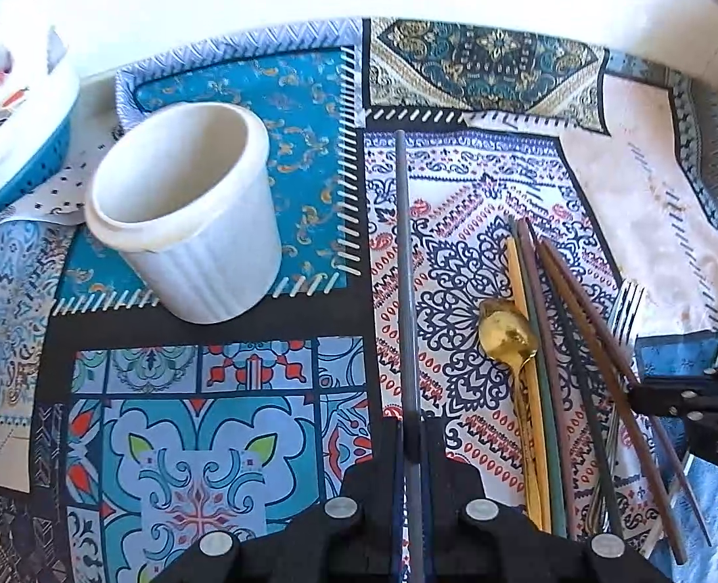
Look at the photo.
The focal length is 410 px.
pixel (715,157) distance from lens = 0.290 metres
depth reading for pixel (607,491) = 0.168 metres
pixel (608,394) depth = 0.196 metres
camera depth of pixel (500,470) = 0.181 metres
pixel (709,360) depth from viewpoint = 0.205 metres
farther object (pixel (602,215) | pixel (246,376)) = Pixel (602,215)
